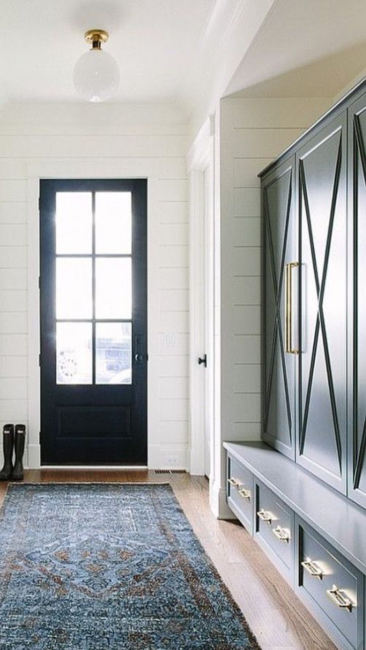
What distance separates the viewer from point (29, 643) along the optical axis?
2424mm

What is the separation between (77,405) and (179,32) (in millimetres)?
2760

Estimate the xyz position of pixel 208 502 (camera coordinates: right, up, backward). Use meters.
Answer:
(0.16, -1.09, -4.43)

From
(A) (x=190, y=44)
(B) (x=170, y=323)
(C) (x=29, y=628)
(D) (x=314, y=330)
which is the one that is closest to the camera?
(C) (x=29, y=628)

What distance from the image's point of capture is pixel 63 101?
523cm

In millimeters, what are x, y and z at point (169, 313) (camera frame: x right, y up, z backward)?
(-104, 88, -5414)

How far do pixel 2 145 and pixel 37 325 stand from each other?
137 cm

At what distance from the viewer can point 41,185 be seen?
5414 mm

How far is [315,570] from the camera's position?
232 cm

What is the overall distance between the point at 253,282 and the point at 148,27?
1.50 metres

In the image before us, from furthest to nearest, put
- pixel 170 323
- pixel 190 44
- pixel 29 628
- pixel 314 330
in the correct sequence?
pixel 170 323 > pixel 190 44 > pixel 314 330 > pixel 29 628

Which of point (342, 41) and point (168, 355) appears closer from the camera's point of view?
point (342, 41)

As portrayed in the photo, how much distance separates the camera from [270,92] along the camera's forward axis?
12.9ft

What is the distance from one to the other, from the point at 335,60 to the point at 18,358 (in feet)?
10.3

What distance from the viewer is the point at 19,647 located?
7.87 feet

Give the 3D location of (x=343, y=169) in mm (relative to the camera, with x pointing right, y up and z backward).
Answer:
(596, 575, -2676)

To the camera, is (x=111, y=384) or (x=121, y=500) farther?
(x=111, y=384)

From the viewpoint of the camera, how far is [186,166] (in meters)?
5.40

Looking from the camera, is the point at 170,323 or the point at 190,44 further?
the point at 170,323

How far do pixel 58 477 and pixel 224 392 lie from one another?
173 cm

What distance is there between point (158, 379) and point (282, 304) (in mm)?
2035

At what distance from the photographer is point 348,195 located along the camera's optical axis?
2.62m

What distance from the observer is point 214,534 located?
374 centimetres
